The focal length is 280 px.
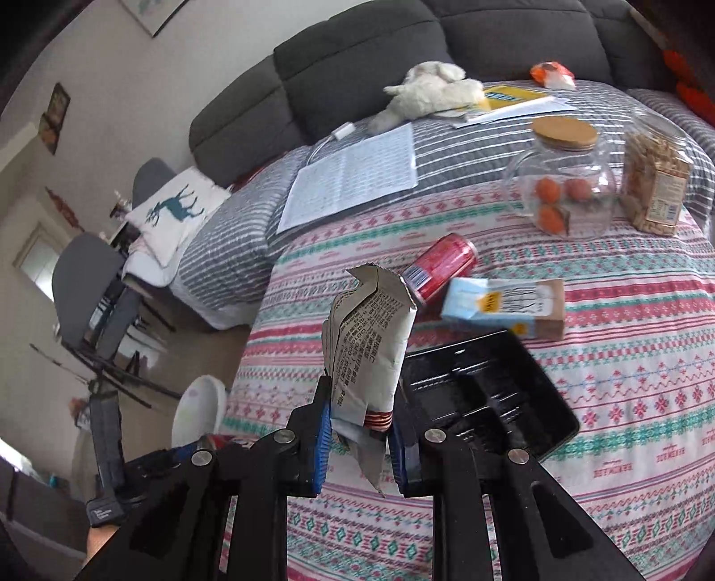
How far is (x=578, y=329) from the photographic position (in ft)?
0.663

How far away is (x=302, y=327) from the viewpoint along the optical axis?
384mm

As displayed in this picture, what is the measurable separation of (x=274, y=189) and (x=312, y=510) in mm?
756

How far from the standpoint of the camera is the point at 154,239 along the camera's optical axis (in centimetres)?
76.9

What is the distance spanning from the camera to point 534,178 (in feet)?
0.787

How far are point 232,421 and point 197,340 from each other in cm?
103.7

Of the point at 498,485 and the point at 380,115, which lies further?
the point at 380,115

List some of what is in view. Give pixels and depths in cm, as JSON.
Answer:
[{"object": "crumpled grey-white wrapper", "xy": [369, 340], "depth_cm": 9.5}]

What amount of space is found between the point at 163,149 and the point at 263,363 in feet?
5.095

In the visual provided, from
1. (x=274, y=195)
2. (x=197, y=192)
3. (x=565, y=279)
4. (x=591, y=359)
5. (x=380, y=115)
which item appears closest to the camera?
(x=591, y=359)

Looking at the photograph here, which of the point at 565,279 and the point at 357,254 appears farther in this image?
the point at 357,254

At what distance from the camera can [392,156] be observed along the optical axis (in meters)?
0.434

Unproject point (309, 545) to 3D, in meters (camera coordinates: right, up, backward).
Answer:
(-0.052, -0.235, -0.203)

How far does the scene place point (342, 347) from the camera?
0.340 feet

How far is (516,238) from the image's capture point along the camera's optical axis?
0.291 m

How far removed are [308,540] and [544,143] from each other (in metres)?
0.482

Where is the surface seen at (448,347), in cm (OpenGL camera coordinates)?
(6.8, -2.6, -20.3)

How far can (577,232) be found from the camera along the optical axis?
0.241 m
